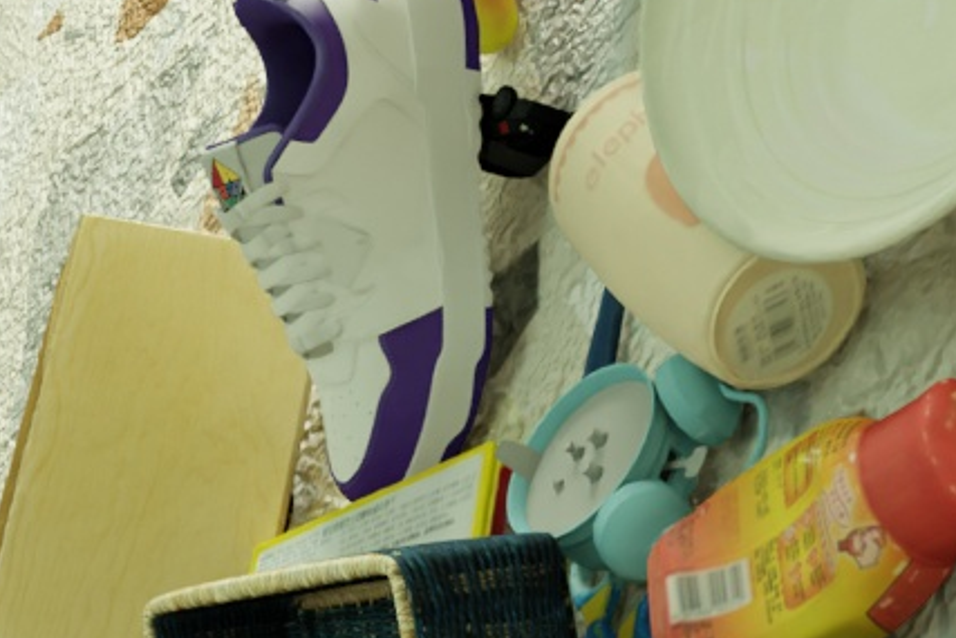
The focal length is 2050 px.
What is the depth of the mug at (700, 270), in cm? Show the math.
Edges: (560, 132), (828, 360)
True span ~ 12.2 cm
Span in pixels = sqrt((828 - 560)**2 + (360 - 132)**2) = 352 px
Depth = focal length * true span / span in pixels = 2050 * 12.2 / 352 = 71.1 cm
